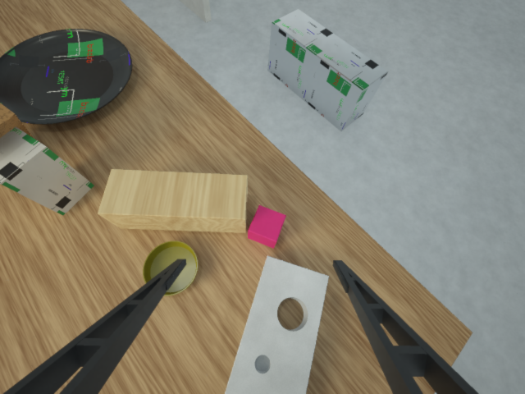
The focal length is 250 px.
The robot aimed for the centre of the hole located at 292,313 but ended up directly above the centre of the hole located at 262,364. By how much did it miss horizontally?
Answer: about 51 mm
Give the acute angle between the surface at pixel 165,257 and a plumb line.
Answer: about 90°
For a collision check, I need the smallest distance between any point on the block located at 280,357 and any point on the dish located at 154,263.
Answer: about 66 mm
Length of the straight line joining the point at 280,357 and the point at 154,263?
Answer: about 162 mm
